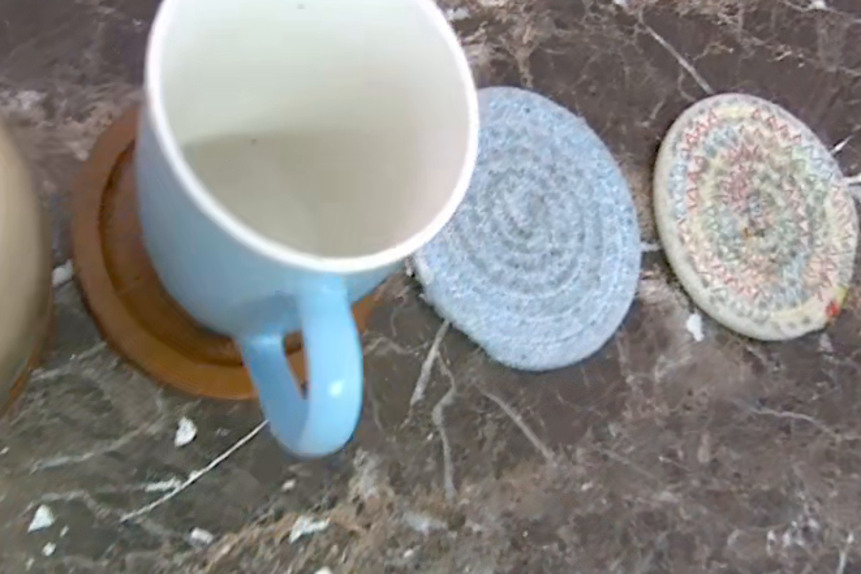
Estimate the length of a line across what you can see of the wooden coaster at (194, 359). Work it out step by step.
Actual size ≈ 8.2 cm
Edge pixels: (89, 157), (190, 393)
Apparent size = √((190 - 89)² + (393 - 157)²) = 257 px
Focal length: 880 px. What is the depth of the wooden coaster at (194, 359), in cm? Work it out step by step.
Distance = focal length · actual size / apparent size = 880 · 8.2 / 257 = 28.1 cm
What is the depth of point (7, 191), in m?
0.202
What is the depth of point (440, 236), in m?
0.334
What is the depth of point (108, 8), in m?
0.322
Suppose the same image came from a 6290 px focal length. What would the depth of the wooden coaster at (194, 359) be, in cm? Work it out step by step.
Distance = focal length · actual size / apparent size = 6290 · 8.2 / 257 = 200.7 cm
